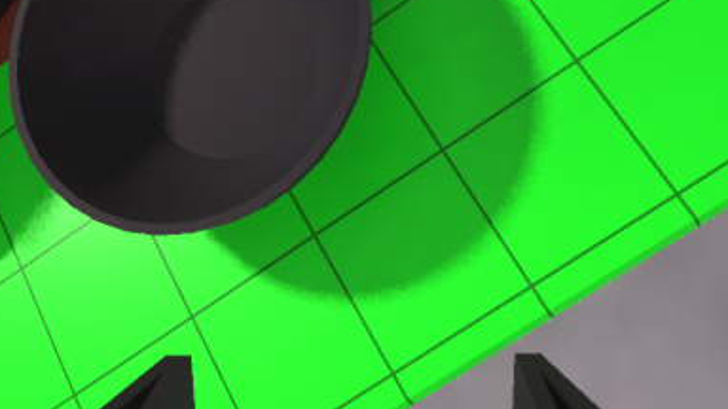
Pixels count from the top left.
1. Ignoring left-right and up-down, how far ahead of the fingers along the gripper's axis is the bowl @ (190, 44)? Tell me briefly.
11.4 cm in the pointing direction.
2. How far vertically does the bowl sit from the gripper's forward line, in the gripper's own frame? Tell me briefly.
Roughly 5.5 cm up.
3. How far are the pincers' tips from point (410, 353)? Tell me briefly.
It measures 6.5 cm.
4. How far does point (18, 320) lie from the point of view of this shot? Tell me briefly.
The camera is 24.9 cm from point (18, 320).
